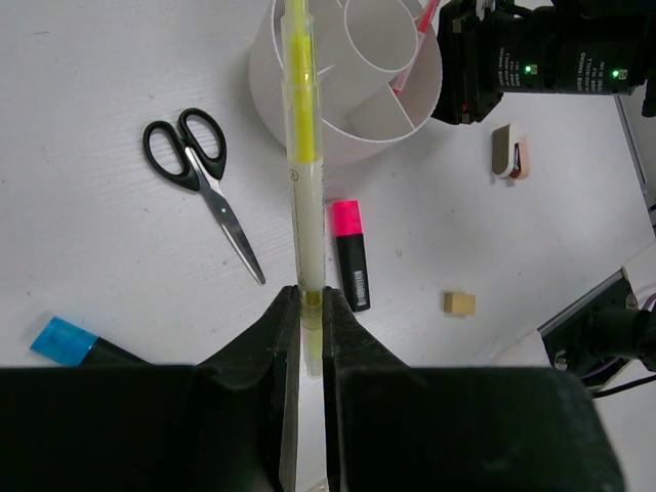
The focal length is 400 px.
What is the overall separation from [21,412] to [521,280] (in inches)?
20.65

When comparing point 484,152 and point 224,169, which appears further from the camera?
point 484,152

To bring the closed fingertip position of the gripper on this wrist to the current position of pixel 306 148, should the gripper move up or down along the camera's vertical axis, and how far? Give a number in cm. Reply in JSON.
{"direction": "up", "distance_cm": 4.4}

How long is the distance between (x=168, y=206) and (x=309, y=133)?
0.819 ft

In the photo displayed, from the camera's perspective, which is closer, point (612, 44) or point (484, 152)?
point (612, 44)

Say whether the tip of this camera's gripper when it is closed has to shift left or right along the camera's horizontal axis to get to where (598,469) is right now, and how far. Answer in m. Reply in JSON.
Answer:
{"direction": "right", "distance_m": 0.026}

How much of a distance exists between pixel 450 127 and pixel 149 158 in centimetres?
32.1

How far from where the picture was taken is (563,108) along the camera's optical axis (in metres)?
0.55

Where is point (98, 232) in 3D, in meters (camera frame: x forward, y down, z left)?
(0.299, -0.015, 0.174)

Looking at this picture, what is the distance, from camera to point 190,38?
33.7 cm

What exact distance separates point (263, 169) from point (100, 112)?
13.3 centimetres

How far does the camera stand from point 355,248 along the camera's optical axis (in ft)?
1.23

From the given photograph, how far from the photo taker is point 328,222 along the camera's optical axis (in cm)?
38.2

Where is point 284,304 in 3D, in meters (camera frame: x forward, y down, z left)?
(0.121, 0.016, 0.014)

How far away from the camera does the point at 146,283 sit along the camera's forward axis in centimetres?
31.0

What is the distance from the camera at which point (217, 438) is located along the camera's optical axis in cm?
4.5

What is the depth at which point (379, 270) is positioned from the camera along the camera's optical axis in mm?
402

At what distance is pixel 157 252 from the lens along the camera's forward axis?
0.32 m

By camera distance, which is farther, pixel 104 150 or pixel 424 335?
pixel 424 335

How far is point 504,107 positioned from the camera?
0.50 metres

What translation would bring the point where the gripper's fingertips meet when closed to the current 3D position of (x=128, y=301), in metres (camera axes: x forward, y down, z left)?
(0.154, 0.022, 0.148)

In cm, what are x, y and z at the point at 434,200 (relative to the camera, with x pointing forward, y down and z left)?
(43.8, -5.6, -11.3)

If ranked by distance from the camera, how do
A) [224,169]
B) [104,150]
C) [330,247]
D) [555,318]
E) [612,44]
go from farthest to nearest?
[555,318], [330,247], [224,169], [104,150], [612,44]

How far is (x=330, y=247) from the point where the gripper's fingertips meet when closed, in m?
0.23

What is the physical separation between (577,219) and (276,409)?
0.60m

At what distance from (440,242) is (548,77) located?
19.1 centimetres

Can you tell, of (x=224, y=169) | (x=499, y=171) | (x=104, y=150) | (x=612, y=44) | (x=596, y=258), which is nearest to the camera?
(x=612, y=44)
